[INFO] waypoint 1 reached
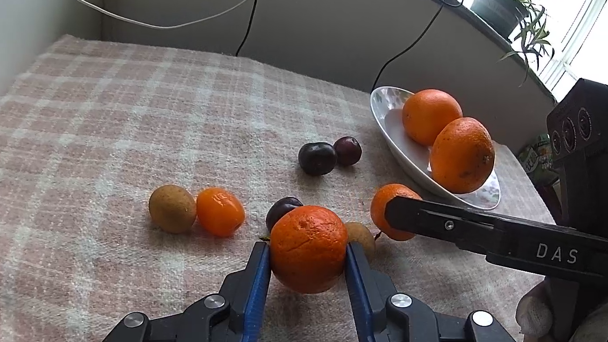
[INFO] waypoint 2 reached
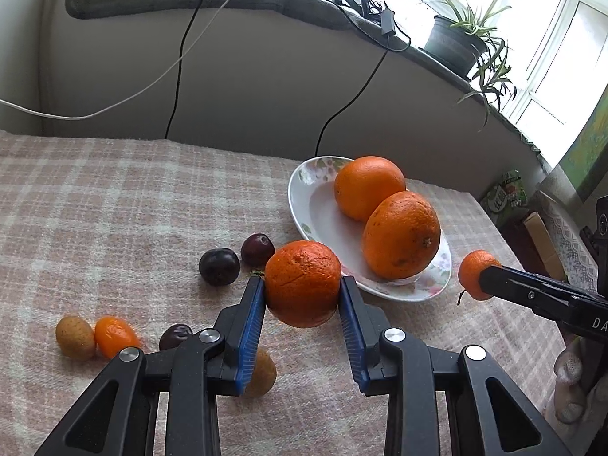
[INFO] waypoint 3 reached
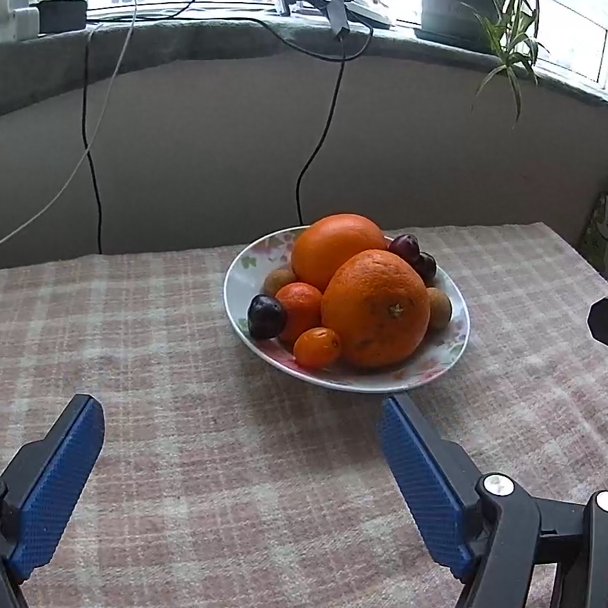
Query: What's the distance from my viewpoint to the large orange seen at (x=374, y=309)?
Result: 9.3 inches
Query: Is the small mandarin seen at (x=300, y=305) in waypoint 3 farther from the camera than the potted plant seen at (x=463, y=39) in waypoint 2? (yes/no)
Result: no
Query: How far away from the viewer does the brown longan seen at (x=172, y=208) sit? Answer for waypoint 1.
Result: 4.9 inches
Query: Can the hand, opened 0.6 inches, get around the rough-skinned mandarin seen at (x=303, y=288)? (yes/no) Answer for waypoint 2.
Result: no
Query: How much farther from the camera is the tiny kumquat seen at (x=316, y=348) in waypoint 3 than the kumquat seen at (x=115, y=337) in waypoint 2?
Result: 5.1 inches
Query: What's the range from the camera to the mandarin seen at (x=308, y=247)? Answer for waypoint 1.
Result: 4.2 inches
